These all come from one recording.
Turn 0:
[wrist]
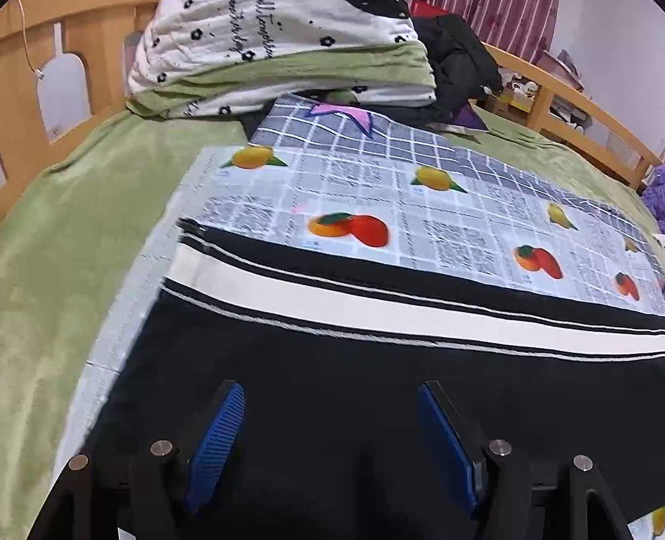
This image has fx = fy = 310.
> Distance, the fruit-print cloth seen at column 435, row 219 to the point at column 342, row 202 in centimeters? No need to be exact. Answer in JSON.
{"value_cm": 11}
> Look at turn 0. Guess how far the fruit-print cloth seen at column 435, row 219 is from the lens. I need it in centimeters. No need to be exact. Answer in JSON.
{"value_cm": 35}
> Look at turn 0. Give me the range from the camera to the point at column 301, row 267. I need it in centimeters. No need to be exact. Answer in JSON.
{"value_cm": 26}
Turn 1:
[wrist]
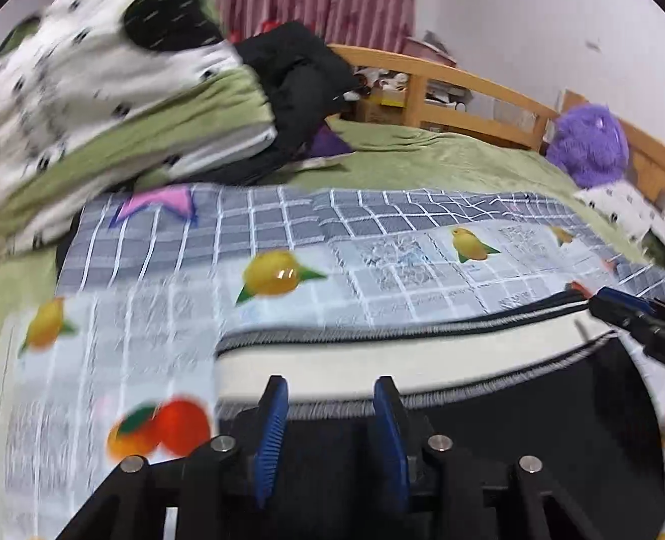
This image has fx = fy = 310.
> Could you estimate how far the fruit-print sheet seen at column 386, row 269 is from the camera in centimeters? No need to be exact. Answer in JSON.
{"value_cm": 31}
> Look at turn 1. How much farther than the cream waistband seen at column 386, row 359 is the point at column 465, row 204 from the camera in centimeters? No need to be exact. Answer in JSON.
{"value_cm": 31}
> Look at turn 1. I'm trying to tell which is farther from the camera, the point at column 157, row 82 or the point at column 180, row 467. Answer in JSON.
{"value": "point at column 157, row 82"}
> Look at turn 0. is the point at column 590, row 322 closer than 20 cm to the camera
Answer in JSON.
{"value": false}
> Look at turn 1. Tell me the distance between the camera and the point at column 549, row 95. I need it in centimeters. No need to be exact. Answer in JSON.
{"value_cm": 109}
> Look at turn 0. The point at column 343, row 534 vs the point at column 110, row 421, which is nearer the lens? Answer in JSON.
{"value": "point at column 343, row 534"}
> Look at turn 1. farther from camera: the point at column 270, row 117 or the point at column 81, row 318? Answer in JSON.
{"value": "point at column 270, row 117"}
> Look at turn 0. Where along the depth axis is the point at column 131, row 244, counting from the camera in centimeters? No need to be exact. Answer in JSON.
{"value_cm": 26}
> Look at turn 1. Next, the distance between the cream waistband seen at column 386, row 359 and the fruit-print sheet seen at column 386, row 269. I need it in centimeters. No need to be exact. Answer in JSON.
{"value_cm": 15}
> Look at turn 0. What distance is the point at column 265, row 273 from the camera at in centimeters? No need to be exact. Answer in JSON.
{"value_cm": 25}
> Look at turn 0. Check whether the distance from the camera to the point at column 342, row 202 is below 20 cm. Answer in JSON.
{"value": false}
